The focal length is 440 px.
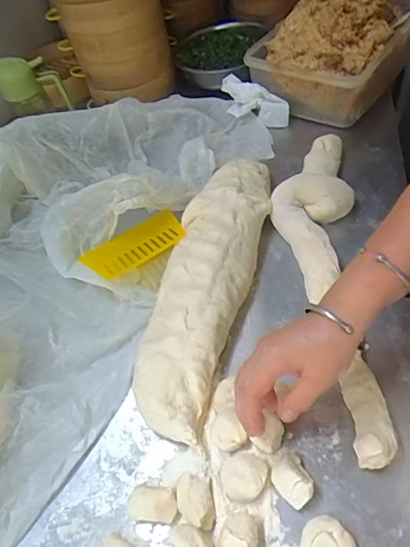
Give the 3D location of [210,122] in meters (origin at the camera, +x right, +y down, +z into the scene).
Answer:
(0.009, -0.264, 0.768)

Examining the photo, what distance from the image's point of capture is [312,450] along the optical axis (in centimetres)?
43.6

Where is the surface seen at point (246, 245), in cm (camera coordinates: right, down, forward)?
(5.2, -3.6, 55.5)

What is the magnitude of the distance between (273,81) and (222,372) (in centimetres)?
50.6

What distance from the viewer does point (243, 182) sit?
0.61 metres

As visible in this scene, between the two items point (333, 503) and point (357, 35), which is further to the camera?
point (357, 35)

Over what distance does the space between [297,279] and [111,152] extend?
372mm

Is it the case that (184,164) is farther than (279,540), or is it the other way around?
(184,164)

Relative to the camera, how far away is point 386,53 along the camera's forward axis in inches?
27.18

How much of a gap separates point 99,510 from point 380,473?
269 mm

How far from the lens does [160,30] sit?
2.694 feet

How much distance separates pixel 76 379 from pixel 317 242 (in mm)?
334

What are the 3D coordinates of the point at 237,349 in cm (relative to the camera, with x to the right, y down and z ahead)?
(3.8, 8.7, 51.4)

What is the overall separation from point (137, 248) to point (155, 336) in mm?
148

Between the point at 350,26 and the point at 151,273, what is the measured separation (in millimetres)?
499

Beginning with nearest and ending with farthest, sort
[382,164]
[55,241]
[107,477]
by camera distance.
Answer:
1. [107,477]
2. [55,241]
3. [382,164]

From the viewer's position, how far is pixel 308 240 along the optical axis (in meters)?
0.56

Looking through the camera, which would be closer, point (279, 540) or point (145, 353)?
point (279, 540)

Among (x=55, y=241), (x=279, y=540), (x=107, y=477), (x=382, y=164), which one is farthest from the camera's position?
(x=382, y=164)

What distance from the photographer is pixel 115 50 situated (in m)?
0.78

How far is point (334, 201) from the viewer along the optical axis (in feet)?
1.89

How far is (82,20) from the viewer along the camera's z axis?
0.73m

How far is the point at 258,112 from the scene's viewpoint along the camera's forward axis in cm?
77.6
